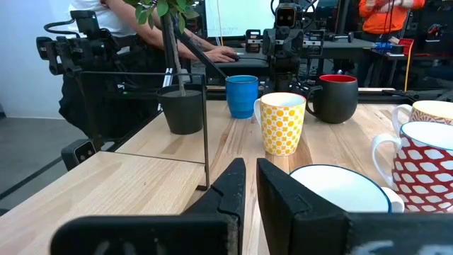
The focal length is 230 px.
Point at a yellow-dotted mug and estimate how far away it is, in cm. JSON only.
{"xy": [279, 107], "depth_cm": 39.7}
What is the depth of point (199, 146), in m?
0.492
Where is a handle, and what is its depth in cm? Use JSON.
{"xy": [406, 108], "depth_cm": 40.1}
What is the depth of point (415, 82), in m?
3.097
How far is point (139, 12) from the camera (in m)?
0.431
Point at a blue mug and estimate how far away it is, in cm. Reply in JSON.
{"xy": [241, 84], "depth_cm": 56.9}
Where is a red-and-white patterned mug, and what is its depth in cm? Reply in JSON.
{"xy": [420, 179], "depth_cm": 28.3}
